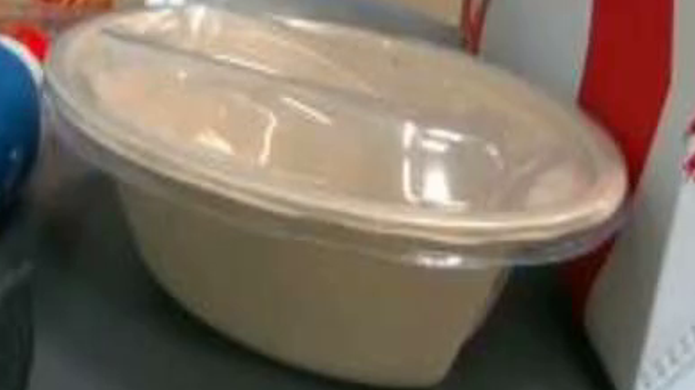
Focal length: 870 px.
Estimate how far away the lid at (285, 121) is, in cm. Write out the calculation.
True span ≈ 19.5 cm
Edges: (48, 69), (624, 197)
Span in pixels = √((624 - 48)² + (197 - 69)²) = 590 px
Depth = focal length × true span / span in pixels = 870 × 19.5 / 590 = 28.8 cm
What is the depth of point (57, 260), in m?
0.346
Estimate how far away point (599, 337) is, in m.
0.303
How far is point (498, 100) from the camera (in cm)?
32.2
